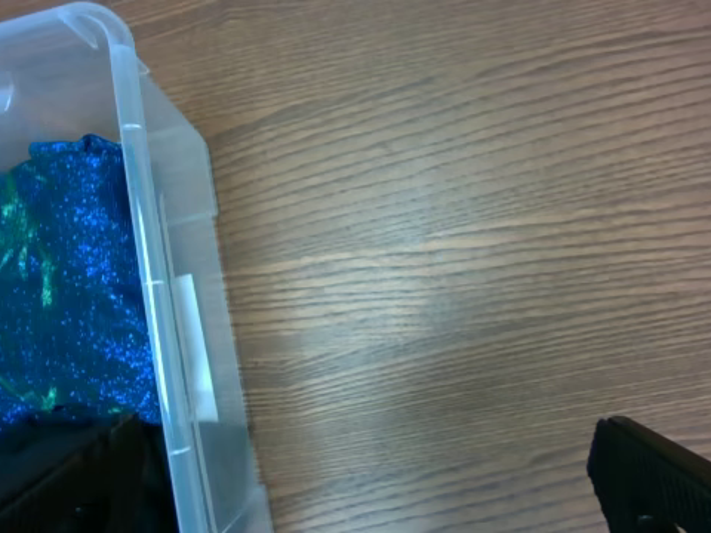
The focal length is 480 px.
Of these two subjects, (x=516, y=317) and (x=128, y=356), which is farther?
(x=516, y=317)

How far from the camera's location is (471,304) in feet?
1.131

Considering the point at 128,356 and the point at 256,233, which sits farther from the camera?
the point at 256,233

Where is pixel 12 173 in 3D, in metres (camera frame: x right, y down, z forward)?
(-0.232, -0.063, 0.327)

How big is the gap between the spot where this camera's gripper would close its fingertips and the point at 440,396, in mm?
261

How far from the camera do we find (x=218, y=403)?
29.4 cm

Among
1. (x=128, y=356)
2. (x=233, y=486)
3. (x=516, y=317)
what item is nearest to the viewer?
(x=233, y=486)

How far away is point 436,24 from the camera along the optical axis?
1.200ft

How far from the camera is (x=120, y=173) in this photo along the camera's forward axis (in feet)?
1.067

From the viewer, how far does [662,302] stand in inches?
12.92

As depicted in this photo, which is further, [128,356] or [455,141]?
[455,141]

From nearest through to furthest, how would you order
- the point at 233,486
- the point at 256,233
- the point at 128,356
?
the point at 233,486
the point at 128,356
the point at 256,233

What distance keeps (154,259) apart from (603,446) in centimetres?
20.9

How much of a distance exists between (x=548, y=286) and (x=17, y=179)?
372 mm

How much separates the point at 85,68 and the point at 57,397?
21.4cm

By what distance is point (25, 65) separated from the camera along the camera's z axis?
281mm

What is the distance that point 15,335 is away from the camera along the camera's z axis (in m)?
0.329

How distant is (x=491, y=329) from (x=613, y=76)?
0.680 feet

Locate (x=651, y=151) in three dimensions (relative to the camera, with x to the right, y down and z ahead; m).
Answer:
(0.213, -0.083, 0.338)

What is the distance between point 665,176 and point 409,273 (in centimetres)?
19.5

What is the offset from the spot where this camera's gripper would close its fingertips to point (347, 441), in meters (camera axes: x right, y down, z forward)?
(-0.008, 0.092, 0.253)

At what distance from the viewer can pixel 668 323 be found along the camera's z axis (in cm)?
32.7

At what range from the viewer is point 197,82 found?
0.386 metres

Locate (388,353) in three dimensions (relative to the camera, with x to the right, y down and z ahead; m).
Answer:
(0.024, 0.063, 0.349)

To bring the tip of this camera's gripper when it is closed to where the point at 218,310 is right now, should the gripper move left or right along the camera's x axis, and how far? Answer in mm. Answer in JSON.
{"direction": "left", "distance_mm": 98}

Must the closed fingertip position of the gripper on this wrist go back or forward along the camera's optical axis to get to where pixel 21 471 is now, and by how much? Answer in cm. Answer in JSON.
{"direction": "back", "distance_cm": 2.5}

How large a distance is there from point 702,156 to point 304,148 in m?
0.289
